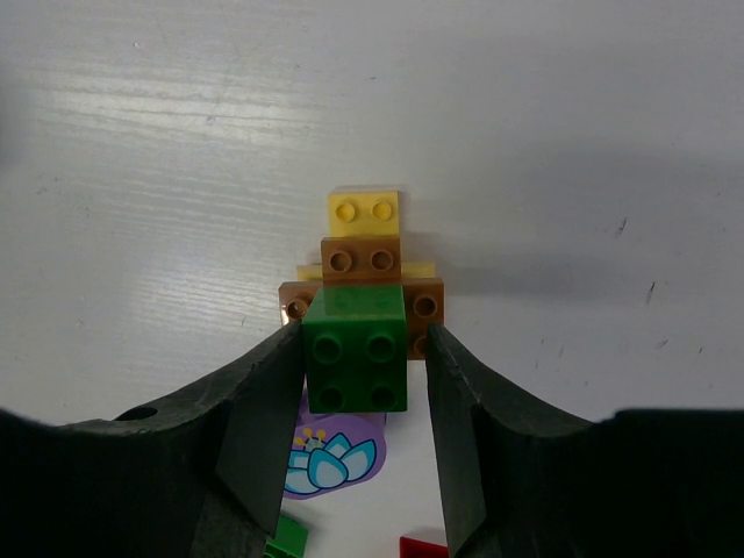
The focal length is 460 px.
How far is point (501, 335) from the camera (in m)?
0.23
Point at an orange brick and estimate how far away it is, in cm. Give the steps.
Pixel: (365, 258)
Opposite edges: (322, 261), (400, 259)
Size in pixels = √((400 - 322)² + (261 - 259)²) = 78 px
Actual size ≈ 3.2 cm
Depth = focal length × actual size / size in pixels = 460 × 3.2 / 78 = 18.9 cm
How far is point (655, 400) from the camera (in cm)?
23.7
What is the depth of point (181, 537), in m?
0.07
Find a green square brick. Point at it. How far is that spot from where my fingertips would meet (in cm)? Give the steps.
Where the fingertips would meet: pixel (364, 333), depth ≈ 14.9 cm
Green square brick: pixel (355, 336), depth ≈ 14.0 cm
Forward = object depth - fingertip depth = 14.0 - 14.9 = -0.9 cm
Right of the fingertips ≈ -0.3 cm
Down from the fingertips ≈ 0.0 cm
Distance = √(forward² + right² + down²) = √((-0.9)² + (-0.3)² + 0.0²) = 0.9 cm
